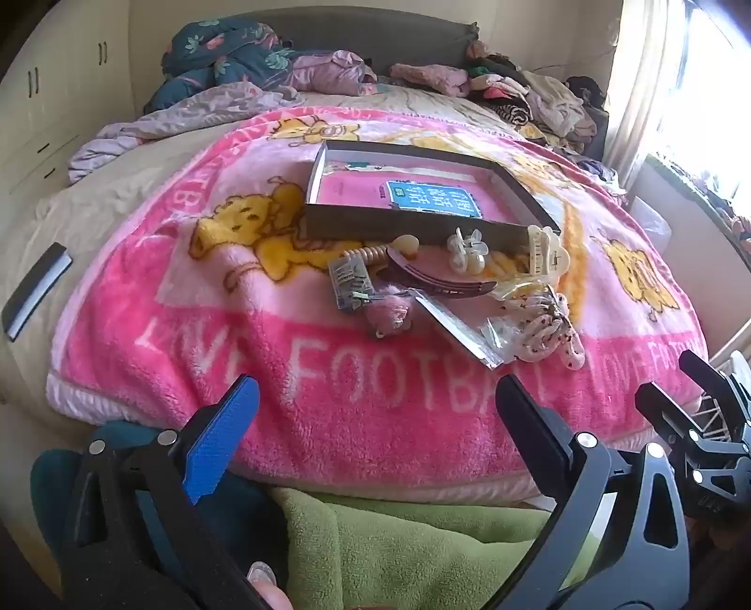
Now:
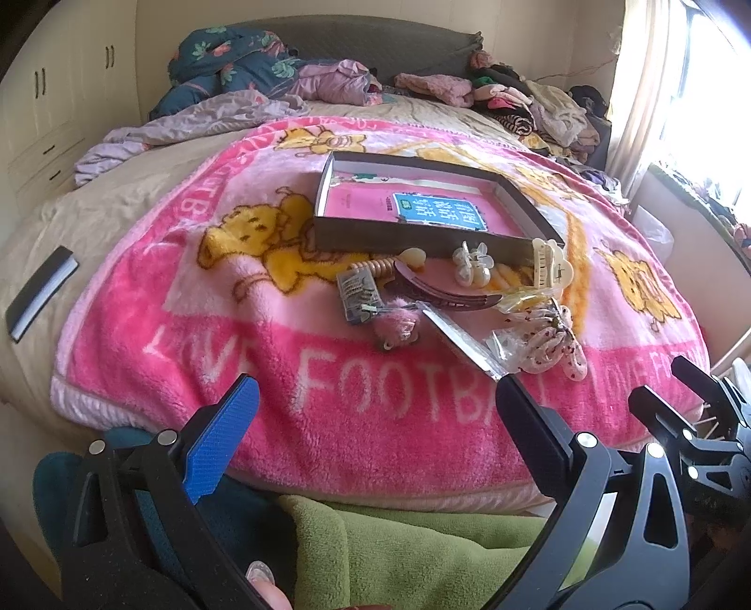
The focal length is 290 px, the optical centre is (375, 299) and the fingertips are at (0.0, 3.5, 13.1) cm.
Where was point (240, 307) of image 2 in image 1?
[231, 297]
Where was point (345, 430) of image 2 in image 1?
[338, 419]
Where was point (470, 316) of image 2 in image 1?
[464, 303]
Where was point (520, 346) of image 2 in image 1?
[516, 334]
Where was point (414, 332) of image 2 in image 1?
[407, 320]
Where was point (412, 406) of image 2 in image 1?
[406, 395]
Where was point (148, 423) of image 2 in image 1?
[142, 416]
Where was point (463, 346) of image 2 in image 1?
[458, 334]
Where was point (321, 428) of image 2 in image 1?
[313, 418]
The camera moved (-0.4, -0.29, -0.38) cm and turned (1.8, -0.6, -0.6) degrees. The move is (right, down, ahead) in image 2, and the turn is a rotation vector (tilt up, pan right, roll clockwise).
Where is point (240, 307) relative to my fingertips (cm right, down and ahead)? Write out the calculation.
Match in image 1: (231, 297)
Lens distortion: small
Without the rotation = (231, 297) rotated by (-1.8, 0.6, 0.6) degrees = (235, 305)
Disparity in x = 235 - 240 = -5 px, too small to triangulate
Estimated depth ≈ 23.1 cm
Right of the camera ≈ -11.6 cm
Down from the camera ≈ 0.7 cm
Offset = (right, down, depth) - fingertips = (-11.6, 0.7, 23.1) - (0.0, 3.5, 13.1) = (-11.6, -2.8, 10.0) cm
Between the fingers? no
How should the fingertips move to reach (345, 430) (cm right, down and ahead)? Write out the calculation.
Match in image 1: (338, 419)
Lens distortion: small
Without the rotation = (338, 419) rotated by (-1.8, 0.6, 0.6) degrees = (339, 429)
Disparity in x = 339 - 345 = -6 px, too small to triangulate
Estimated depth ≈ 19.0 cm
Right of the camera ≈ -2.1 cm
Down from the camera ≈ 9.3 cm
Offset = (right, down, depth) - fingertips = (-2.1, 9.3, 19.0) - (0.0, 3.5, 13.1) = (-2.1, 5.8, 5.9) cm
Between the fingers? no
